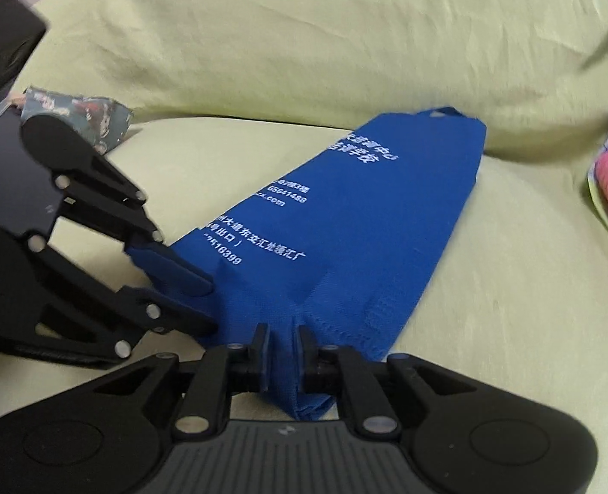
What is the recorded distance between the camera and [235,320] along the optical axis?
16.8 cm

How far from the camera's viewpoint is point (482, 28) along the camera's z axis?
0.33 m

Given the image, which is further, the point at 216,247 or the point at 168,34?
the point at 168,34

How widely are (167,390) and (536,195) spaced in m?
0.48

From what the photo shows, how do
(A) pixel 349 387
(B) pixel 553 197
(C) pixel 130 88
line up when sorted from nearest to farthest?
(A) pixel 349 387
(B) pixel 553 197
(C) pixel 130 88

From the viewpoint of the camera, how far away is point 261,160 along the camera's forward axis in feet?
1.23

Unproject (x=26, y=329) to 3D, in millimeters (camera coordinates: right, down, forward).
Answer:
(-92, 27, 73)

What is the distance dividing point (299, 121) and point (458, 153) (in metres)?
0.30

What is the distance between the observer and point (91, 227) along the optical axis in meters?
0.14

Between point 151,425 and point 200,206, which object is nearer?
point 151,425

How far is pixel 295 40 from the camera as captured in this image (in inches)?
16.28

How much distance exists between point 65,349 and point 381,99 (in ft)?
1.59

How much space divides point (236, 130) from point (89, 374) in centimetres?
42.1

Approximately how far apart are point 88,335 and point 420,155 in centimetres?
29.8

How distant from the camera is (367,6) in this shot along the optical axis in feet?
1.18

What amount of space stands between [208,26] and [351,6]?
23.7 cm

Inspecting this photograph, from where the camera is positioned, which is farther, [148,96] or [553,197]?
[148,96]

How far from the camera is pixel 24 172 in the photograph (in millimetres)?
97

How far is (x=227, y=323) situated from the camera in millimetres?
169

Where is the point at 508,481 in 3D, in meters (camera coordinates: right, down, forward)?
(0.034, 0.037, 0.032)

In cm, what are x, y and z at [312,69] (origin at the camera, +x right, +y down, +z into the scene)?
(1.6, -27.5, 43.7)

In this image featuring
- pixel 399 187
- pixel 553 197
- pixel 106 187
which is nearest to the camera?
pixel 106 187

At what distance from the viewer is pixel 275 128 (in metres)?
0.48
